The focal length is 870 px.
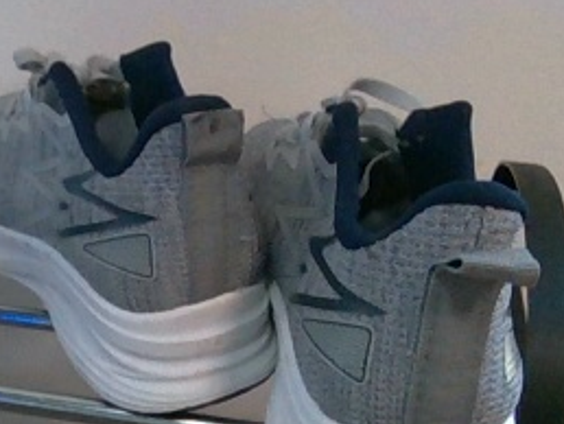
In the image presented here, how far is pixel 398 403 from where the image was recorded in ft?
0.895

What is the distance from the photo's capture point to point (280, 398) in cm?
31.6

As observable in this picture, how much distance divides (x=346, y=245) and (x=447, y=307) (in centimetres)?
3.7

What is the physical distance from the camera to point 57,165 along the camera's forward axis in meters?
0.333

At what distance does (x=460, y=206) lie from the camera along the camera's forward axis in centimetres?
25.8

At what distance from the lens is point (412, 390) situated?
0.888 feet

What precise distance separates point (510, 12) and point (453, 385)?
303 millimetres

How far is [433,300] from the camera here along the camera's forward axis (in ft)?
0.864

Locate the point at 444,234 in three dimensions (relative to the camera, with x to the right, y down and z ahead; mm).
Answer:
(46, 7, 260)

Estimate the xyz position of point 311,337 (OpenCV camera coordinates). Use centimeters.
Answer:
(1.0, 4.2, 29.5)

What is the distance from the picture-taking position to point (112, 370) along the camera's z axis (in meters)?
0.331

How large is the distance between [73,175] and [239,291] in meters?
0.076

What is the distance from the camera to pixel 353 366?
0.281 metres

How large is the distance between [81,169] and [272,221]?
0.074m

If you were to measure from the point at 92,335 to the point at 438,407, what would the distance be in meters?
0.136

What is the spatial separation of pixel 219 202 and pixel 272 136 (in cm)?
4.5

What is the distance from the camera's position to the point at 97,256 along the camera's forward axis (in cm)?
32.4

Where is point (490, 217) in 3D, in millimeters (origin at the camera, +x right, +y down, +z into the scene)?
(58, 2, 257)
